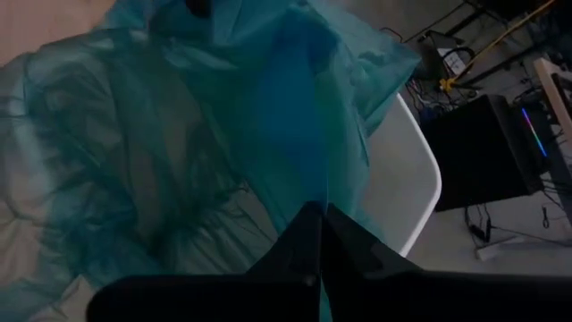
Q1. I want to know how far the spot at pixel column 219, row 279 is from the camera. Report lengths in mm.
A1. 34 millimeters

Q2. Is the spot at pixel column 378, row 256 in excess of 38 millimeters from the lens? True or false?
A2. True

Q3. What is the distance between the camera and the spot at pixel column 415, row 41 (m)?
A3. 2.698 meters

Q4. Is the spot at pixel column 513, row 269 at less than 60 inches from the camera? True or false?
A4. False

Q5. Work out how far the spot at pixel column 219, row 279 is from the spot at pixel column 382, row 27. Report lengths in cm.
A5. 283.4 centimeters

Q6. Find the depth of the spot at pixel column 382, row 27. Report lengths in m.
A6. 2.482 meters

